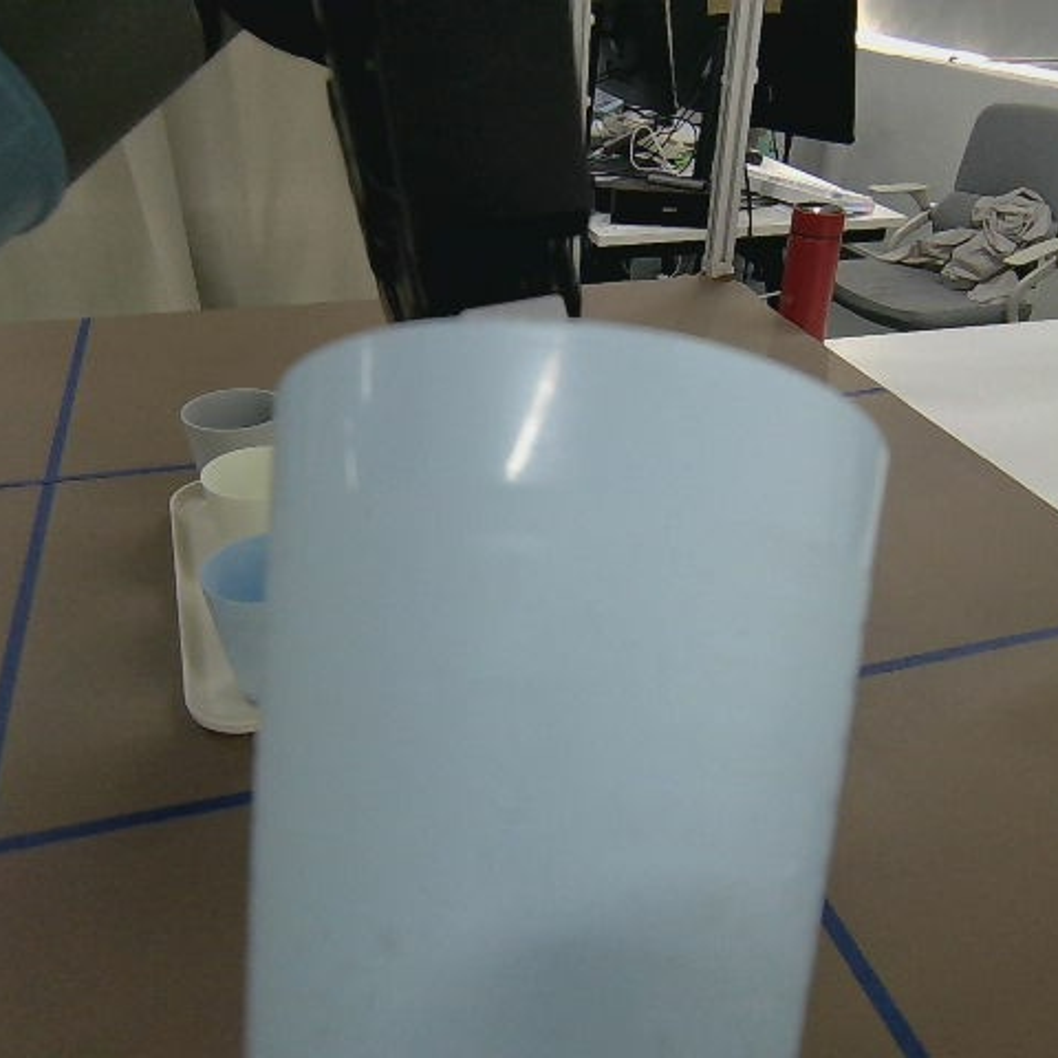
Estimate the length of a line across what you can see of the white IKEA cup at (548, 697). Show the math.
True size ≈ 7.5 cm
Edges: (266, 679), (849, 717)
Size in pixels = √((849 − 266)² + (717 − 679)²) = 584 px
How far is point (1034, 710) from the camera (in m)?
0.640
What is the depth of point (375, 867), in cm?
11.3
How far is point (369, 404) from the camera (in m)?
0.114
